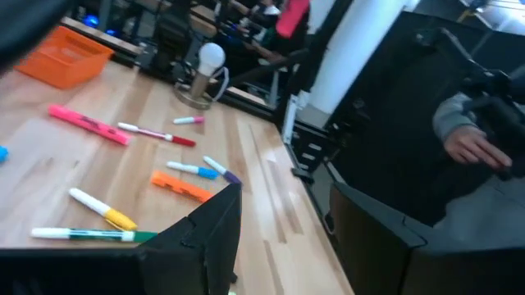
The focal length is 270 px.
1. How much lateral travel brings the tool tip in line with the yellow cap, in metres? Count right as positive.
-0.179
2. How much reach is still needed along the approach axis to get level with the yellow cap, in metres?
0.161
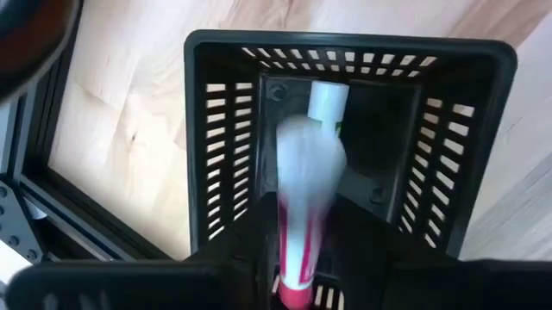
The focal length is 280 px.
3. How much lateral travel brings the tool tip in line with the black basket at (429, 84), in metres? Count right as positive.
+0.059
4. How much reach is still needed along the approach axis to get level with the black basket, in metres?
0.035
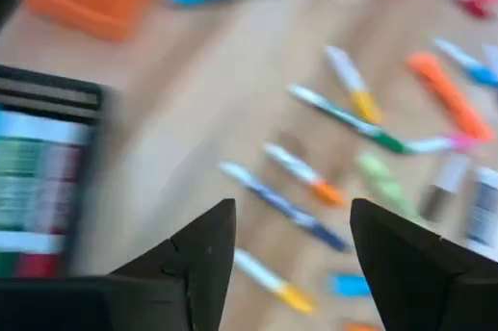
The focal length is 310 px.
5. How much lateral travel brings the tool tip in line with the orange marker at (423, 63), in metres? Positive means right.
+0.159
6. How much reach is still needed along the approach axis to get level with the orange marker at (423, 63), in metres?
0.261
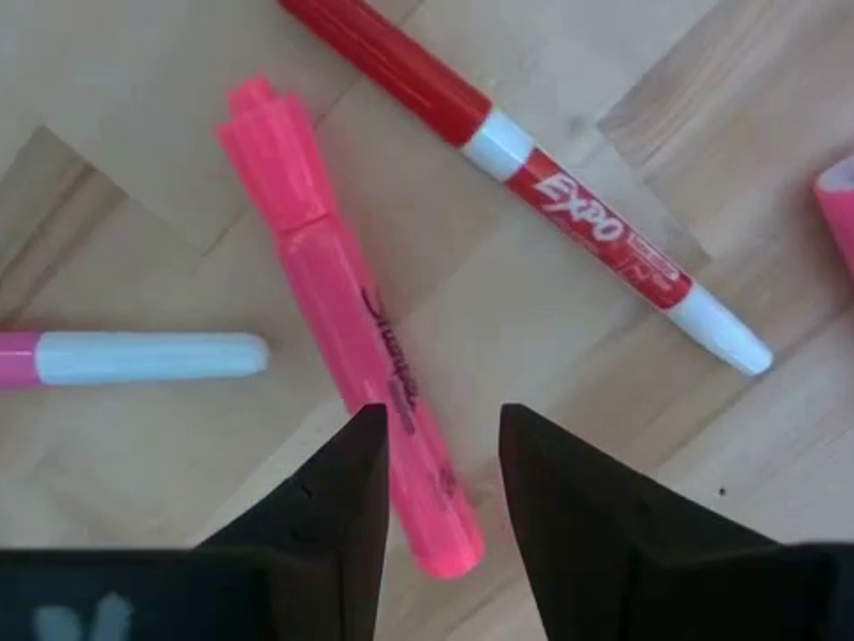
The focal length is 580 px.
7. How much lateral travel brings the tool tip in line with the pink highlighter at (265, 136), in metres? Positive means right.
-0.034
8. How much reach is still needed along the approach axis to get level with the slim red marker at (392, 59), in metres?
0.026
